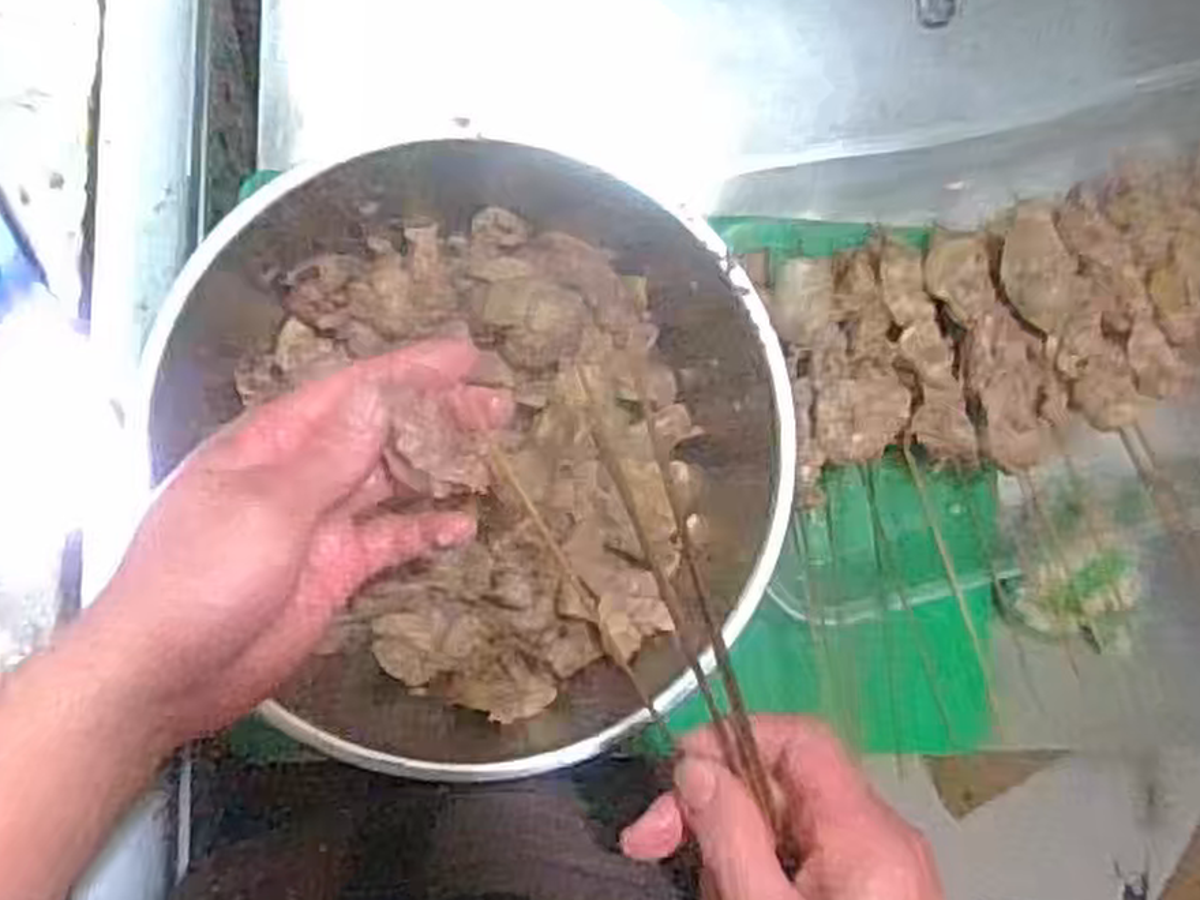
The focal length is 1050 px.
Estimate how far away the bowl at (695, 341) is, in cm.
53.5
